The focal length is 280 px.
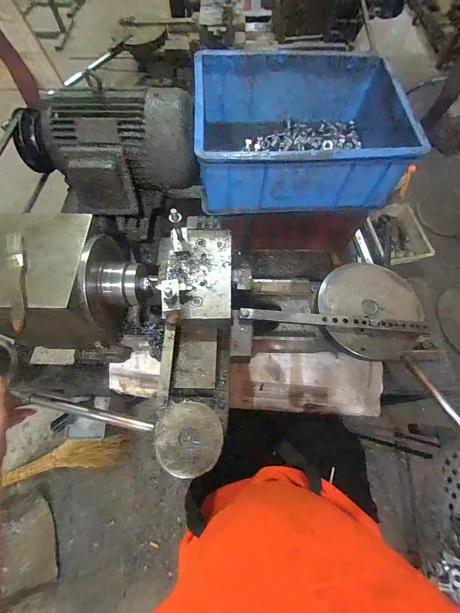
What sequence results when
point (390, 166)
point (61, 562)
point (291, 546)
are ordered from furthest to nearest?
point (61, 562) > point (390, 166) > point (291, 546)

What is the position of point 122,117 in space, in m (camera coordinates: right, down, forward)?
(-0.210, -0.368, 0.544)

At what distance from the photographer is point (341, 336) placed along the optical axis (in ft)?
1.611

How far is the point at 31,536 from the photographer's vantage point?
1079 mm

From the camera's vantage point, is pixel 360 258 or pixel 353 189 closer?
pixel 353 189

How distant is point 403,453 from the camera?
580 millimetres

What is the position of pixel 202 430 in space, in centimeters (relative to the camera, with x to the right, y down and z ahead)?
(-4.1, 18.3, 41.2)

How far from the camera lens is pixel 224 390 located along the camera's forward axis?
0.461 meters

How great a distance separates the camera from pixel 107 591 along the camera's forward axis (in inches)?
40.28

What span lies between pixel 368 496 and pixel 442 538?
124 mm

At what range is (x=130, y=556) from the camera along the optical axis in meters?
1.065

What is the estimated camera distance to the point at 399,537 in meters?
0.505

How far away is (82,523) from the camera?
1.115 metres

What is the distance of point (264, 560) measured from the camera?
0.248 meters

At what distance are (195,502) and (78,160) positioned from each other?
0.689 metres

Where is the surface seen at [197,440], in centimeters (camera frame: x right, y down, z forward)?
(-4.8, 19.5, 40.6)

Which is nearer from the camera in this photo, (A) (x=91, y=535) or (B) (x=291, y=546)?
(B) (x=291, y=546)

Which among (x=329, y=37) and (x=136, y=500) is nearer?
(x=329, y=37)

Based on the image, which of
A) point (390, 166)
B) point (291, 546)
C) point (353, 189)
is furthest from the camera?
point (353, 189)

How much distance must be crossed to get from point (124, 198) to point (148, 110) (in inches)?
6.72

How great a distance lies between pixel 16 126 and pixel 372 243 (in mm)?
862

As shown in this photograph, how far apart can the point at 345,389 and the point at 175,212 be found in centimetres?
47.9

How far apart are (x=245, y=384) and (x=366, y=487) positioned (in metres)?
0.319
